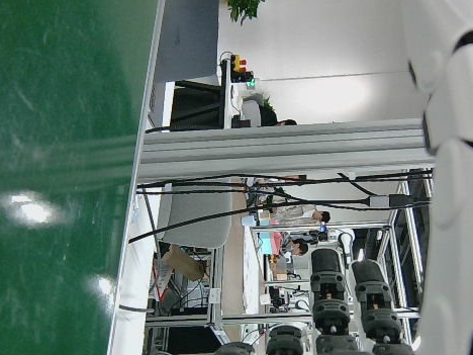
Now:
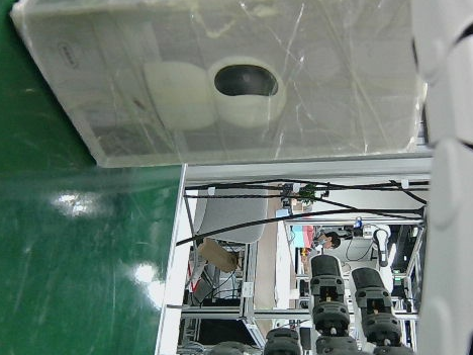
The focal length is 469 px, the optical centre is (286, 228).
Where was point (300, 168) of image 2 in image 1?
[252, 163]
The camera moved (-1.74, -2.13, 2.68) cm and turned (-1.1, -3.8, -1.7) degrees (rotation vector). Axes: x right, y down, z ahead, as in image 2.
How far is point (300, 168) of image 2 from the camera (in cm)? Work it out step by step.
Match in image 1: (252, 163)
Lens distortion: small
Without the rotation = (252, 163) rotated by (1.1, 3.8, 1.7) degrees = (285, 153)
Shift in x = 285 - 300 = -15 px
Pixels from centre = 285 - 286 = -1 px
Depth = (focal length * move right - pixels from centre * move ahead) / shift = (469 * (-1.74) - (-1) * 2.68) / (-15) = (-816.06 - (-2.68)) / (-15) = -813.38 / (-15) = 54.2 cm
